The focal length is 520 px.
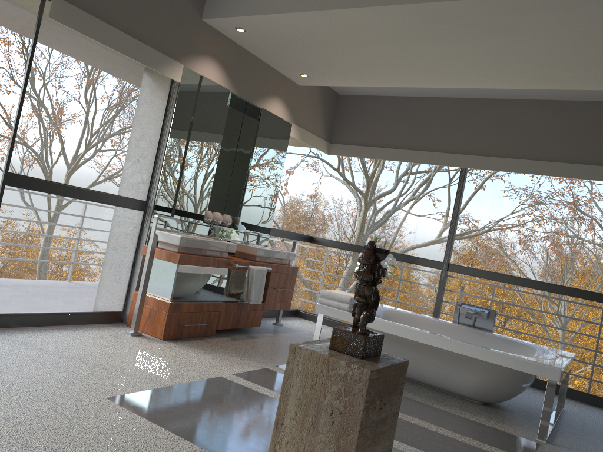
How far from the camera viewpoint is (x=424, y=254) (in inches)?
311

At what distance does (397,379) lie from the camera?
5.68 ft

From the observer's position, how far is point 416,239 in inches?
316

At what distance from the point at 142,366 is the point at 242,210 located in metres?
2.41

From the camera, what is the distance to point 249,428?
2.75 metres

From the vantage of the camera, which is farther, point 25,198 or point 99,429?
point 25,198

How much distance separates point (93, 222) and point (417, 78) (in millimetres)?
3691

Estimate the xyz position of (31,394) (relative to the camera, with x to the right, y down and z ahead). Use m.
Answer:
(-1.36, 0.87, 2.62)

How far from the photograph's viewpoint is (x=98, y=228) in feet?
18.5

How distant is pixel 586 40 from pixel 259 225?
3.54 metres

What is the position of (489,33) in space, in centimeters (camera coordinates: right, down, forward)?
(138, -138, 385)

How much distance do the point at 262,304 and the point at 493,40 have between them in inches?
126

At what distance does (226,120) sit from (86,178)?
5.38 feet

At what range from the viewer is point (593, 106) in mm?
5346

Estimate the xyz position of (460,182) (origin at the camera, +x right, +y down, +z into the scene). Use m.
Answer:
(1.81, -0.44, 5.96)

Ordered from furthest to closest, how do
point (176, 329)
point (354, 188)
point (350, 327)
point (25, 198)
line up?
point (354, 188)
point (25, 198)
point (176, 329)
point (350, 327)

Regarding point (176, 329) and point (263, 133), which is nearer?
point (176, 329)

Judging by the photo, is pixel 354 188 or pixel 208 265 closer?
pixel 208 265

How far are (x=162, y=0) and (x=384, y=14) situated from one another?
1.83 metres

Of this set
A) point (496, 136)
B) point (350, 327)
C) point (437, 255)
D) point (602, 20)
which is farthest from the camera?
point (437, 255)

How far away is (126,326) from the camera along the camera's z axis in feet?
14.6

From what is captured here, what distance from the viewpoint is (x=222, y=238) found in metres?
4.99

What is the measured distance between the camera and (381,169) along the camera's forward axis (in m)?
19.0
